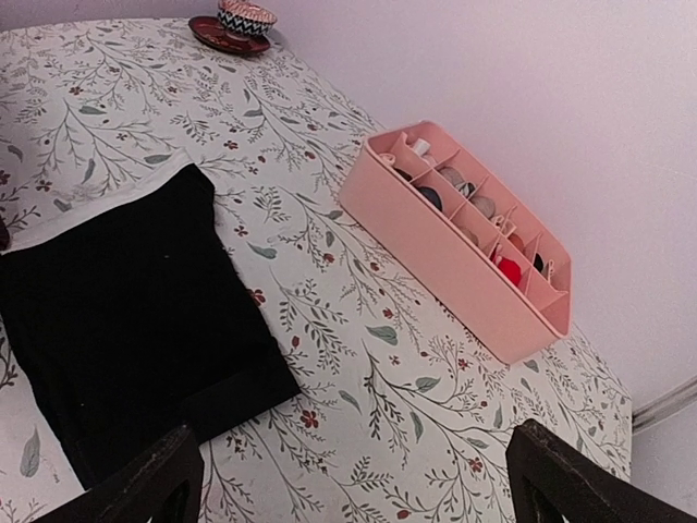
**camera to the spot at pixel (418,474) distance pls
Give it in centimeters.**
25.5 centimeters.

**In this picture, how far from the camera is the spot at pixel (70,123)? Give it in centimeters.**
28.7 centimeters.

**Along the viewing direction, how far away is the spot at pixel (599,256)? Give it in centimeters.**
49.6 centimeters.

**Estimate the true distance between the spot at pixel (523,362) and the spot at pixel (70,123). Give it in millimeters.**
580 millimeters.

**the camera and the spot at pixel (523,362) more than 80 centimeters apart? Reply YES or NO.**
NO.

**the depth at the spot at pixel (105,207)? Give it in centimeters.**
25.9 centimeters.

